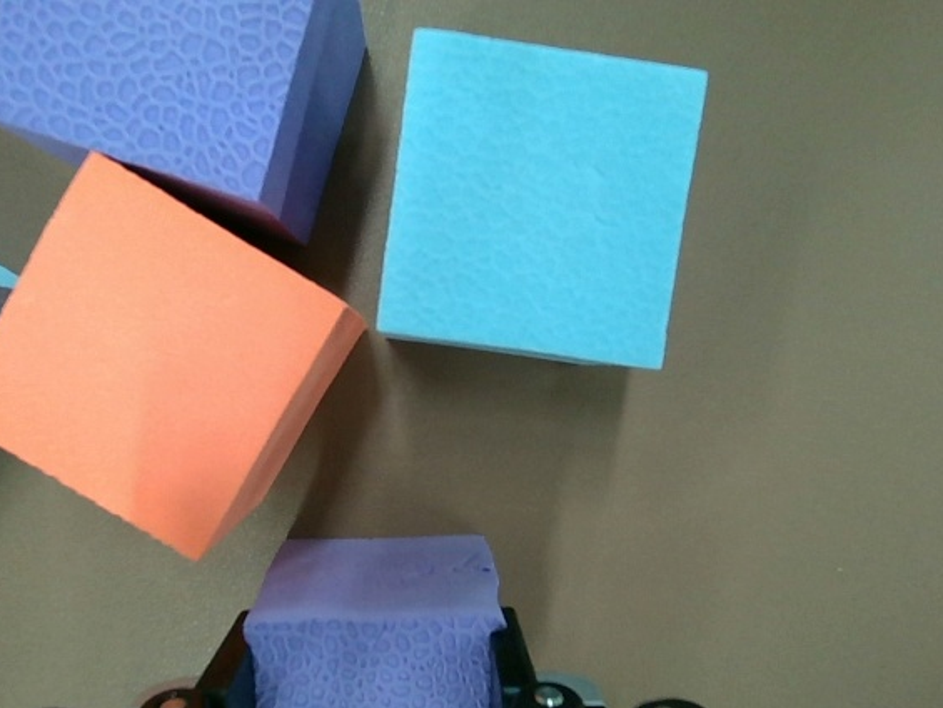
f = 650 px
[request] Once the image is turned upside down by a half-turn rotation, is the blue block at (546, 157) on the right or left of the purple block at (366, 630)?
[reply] left
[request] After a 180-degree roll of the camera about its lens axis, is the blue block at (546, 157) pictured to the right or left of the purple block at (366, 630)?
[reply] left
